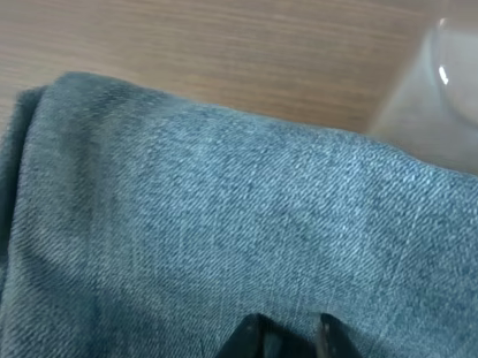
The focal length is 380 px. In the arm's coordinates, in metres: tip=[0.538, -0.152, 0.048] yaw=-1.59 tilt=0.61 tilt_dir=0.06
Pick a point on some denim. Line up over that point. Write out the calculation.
Denim: at (181, 215)
Going straight down, the gripper lands at: (294, 322)
Error right in the picture ≈ -0.034 m
Error up in the picture ≈ 0.031 m
Picture right, in the arm's axes = (cos(yaw), sin(yaw)) = (cos(-1.59), sin(-1.59)) = (-0.019, -1.000)
Picture up, in the arm's axes = (-sin(yaw), cos(yaw)) = (1.000, -0.019)
Move = error right × picture right + error up × picture up = -0.034 × (-0.019, -1.000) + 0.031 × (1.000, -0.019) = (0.032, 0.033) m
New position = tip + move = (0.538, -0.152) + (0.032, 0.033) = (0.570, -0.119) m
Distance to move = √(0.032² + 0.033²) = 0.046 m
Lined up before moving (within 0.02 m)? 0.046 ≥ 0.02, so no
